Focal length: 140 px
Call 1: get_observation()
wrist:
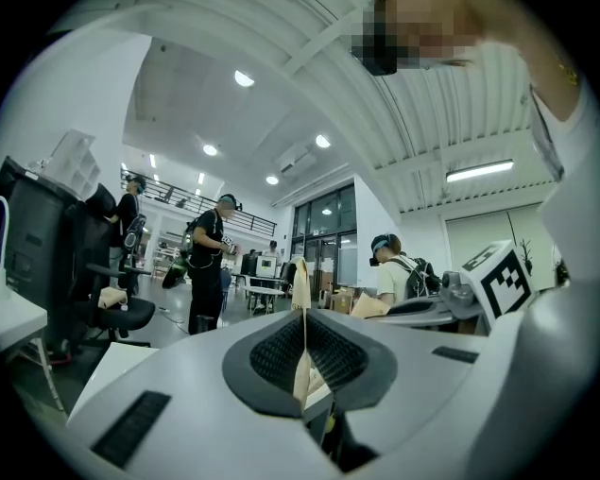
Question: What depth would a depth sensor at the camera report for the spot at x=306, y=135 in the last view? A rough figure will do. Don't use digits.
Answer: four hundred thirty-one centimetres

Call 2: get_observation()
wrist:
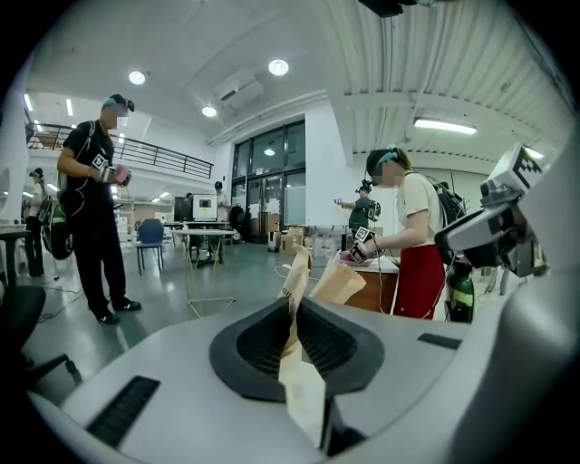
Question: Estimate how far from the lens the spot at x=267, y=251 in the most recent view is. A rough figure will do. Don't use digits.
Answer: three hundred fifty-two centimetres

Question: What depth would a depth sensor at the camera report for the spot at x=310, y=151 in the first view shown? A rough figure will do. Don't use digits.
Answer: four hundred ninety-one centimetres

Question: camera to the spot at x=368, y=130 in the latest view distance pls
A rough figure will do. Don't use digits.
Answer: two hundred eight centimetres

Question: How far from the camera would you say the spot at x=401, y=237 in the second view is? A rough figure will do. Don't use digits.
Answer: fifty-two centimetres

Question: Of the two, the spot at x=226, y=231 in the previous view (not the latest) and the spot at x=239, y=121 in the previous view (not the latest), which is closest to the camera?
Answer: the spot at x=239, y=121 in the previous view (not the latest)

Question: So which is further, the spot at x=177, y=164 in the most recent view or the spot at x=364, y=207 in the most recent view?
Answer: the spot at x=177, y=164 in the most recent view

